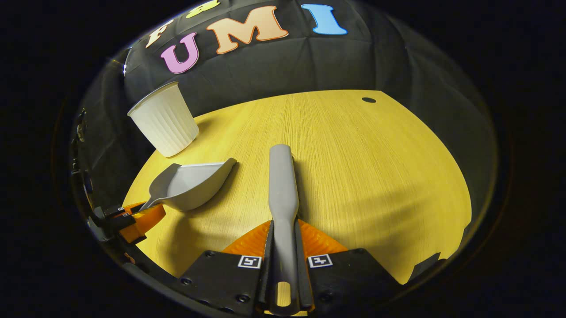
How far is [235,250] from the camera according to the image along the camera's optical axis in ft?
0.266

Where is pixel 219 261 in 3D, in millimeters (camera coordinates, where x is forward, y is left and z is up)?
(60, 40, -70)

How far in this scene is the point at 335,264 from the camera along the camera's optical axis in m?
0.058

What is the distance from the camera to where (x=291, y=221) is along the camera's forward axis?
0.128 meters

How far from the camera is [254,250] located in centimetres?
8.5

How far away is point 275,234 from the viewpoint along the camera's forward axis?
11.4 centimetres

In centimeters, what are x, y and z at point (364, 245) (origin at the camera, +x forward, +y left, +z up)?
(14.5, -11.6, -13.6)

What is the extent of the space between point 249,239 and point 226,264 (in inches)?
1.68

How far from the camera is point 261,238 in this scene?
104 mm

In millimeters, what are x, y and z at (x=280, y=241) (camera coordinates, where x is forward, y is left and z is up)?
(105, 3, -78)

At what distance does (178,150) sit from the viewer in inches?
16.58

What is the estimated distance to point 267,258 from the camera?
7.3 centimetres

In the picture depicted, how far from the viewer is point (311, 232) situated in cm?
11.3
